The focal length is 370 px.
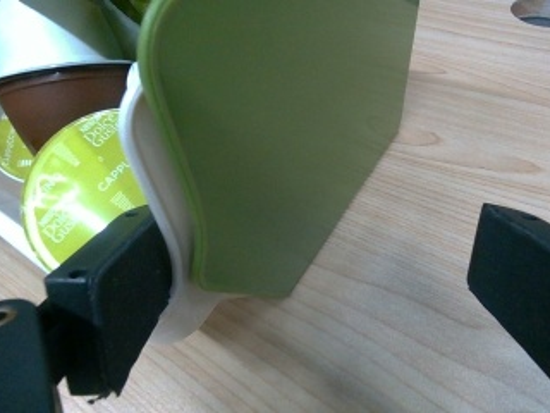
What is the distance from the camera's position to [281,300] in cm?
16.1

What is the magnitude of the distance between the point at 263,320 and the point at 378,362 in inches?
1.90

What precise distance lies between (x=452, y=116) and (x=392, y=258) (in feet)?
0.34

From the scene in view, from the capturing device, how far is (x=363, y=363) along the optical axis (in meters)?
0.14

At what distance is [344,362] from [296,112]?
95mm

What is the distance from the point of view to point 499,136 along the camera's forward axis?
7.88 inches

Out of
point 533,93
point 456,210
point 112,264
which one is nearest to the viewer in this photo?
point 112,264

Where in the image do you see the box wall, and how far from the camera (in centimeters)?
(282, 129), 10.6 centimeters

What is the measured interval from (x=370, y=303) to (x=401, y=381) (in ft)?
0.10

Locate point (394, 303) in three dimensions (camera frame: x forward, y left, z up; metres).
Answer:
(0.153, -0.050, -0.040)

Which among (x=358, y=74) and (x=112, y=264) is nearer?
(x=112, y=264)

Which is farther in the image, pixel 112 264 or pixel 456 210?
pixel 456 210

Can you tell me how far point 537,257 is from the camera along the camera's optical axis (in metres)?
0.07

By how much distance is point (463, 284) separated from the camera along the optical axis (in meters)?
0.15

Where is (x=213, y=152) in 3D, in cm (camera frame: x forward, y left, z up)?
(8.2, 1.3, 1.2)

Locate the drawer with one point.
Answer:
(148, 159)

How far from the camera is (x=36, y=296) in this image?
0.18m

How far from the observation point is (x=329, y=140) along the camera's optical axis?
0.442 feet

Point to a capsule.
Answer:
[83,193]

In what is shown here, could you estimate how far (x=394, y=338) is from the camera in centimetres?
14.5
